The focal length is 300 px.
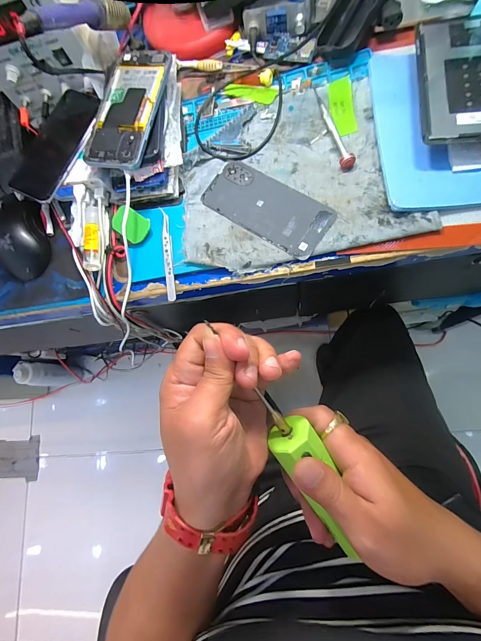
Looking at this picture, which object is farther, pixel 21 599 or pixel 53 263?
pixel 21 599

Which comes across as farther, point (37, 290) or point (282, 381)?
point (282, 381)

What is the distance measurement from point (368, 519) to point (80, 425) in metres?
1.482

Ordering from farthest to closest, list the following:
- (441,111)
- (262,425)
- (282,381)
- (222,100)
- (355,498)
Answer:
1. (282,381)
2. (222,100)
3. (441,111)
4. (262,425)
5. (355,498)

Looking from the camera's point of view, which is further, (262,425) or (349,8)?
(349,8)

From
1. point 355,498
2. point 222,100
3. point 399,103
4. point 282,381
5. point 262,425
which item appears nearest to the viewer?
point 355,498

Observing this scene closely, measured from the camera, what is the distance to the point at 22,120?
0.441 metres

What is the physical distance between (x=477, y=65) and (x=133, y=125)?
15.14 inches

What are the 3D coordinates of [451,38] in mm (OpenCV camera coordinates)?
(234, -312, 337)

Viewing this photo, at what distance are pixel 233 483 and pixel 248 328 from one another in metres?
0.661

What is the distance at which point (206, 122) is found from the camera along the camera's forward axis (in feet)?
1.368

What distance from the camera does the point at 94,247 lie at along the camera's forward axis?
1.284 ft

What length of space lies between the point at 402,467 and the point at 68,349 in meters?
1.129

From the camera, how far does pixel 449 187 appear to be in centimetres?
33.4

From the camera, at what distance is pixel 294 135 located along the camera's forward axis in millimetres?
391

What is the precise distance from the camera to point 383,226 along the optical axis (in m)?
0.341

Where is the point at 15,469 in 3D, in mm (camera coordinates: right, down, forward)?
(-908, 603, 1238)

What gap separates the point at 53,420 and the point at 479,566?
4.936ft

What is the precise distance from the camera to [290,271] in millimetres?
363

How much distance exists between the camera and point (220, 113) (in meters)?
0.415

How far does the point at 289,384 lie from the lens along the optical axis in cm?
109.8

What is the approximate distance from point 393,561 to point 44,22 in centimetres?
53.1

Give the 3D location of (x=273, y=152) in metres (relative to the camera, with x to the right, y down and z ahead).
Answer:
(0.043, -0.214, 0.391)
